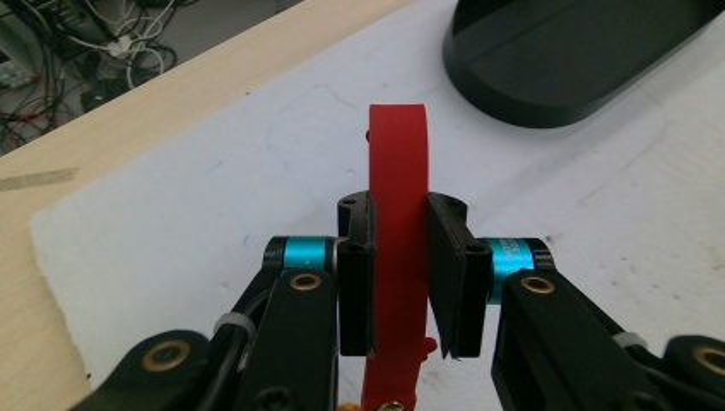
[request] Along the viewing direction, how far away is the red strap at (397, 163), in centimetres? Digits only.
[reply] 9.5
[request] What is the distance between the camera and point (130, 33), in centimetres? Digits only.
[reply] 119.2
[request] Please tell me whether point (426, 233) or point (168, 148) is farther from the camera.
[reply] point (168, 148)
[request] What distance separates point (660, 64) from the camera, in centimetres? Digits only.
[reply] 32.9
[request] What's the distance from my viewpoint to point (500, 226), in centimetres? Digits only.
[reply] 27.1
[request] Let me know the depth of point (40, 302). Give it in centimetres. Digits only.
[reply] 26.9
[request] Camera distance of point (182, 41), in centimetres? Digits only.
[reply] 119.2
